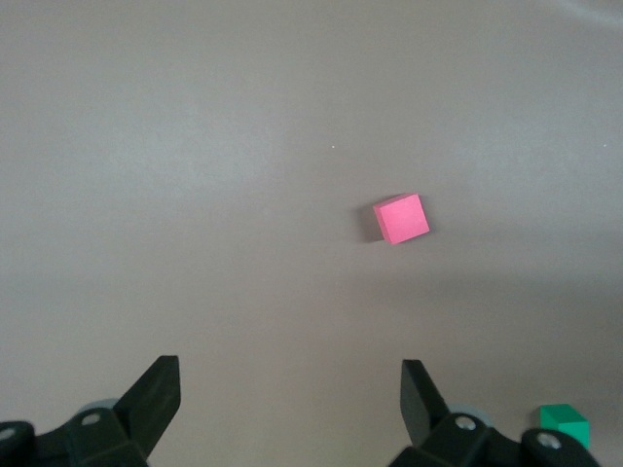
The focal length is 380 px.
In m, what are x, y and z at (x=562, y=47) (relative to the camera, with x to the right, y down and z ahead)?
(0.383, -0.295, 0.579)

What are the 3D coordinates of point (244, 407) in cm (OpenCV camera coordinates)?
(-12.1, 29.5, 65.3)

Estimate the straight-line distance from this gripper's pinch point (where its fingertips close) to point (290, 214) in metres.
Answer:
0.459

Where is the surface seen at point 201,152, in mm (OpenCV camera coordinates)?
(-180, -136, 598)

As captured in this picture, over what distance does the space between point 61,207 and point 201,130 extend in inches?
10.30

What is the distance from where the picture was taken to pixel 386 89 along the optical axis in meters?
0.587

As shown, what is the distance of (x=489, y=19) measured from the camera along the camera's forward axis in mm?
574

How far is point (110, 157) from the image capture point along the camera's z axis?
1.964ft

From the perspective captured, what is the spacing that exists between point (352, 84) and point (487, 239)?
33.2 cm

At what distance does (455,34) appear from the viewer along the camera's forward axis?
0.576 meters

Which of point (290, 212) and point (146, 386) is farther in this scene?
point (290, 212)

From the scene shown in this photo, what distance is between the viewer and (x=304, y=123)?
1.946ft

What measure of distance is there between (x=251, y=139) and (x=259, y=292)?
9.77 inches

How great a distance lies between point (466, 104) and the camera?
590mm

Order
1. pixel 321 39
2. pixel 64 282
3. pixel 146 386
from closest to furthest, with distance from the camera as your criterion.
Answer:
pixel 146 386, pixel 321 39, pixel 64 282

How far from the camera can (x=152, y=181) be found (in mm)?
604

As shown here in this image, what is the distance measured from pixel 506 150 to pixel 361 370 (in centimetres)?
43.3

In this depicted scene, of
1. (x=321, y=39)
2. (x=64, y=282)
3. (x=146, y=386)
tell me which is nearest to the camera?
(x=146, y=386)

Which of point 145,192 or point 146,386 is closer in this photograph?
point 146,386

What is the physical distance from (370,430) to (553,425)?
300 mm

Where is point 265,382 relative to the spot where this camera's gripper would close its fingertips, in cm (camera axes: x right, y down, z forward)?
(-7.4, 18.8, 48.3)

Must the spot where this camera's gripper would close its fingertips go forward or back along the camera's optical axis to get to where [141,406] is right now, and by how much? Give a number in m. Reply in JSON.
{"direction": "back", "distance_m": 0.047}

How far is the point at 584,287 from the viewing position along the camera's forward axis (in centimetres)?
62.7

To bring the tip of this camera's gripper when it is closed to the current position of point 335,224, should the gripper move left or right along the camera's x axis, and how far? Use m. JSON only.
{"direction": "right", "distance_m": 0.044}

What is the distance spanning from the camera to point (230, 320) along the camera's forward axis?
63.3cm

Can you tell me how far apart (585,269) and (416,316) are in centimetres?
29.3
